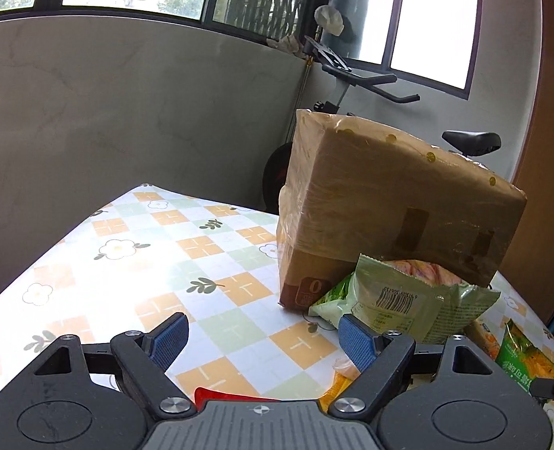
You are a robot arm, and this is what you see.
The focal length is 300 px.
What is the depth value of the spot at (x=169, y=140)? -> 1.187 meters
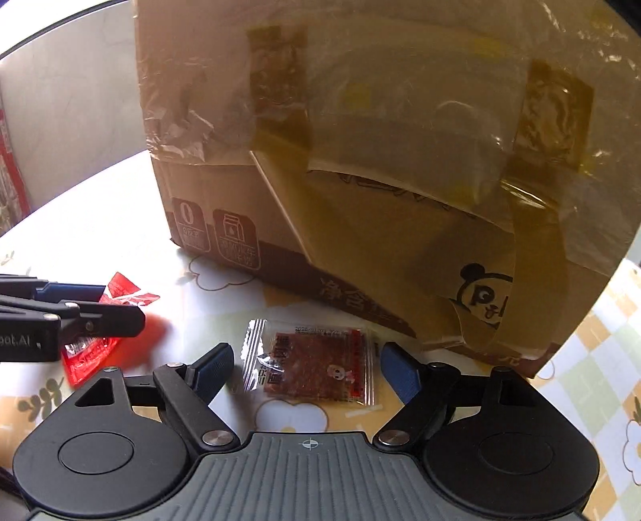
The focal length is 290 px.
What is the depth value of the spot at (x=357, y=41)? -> 0.085 meters
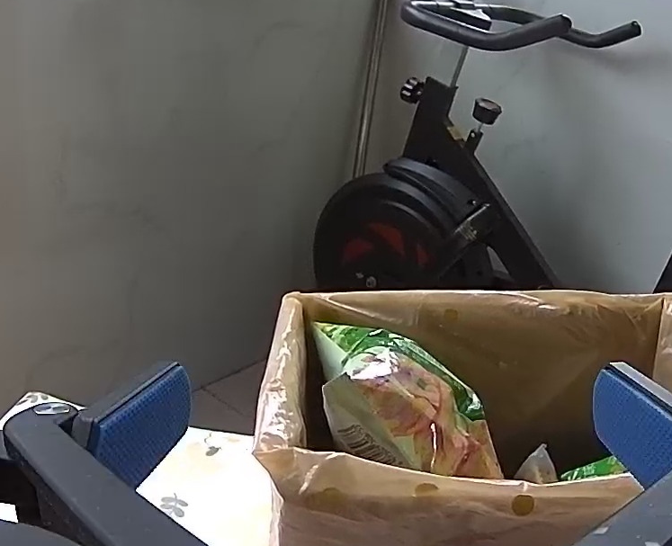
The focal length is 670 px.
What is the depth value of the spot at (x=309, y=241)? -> 1.788 meters
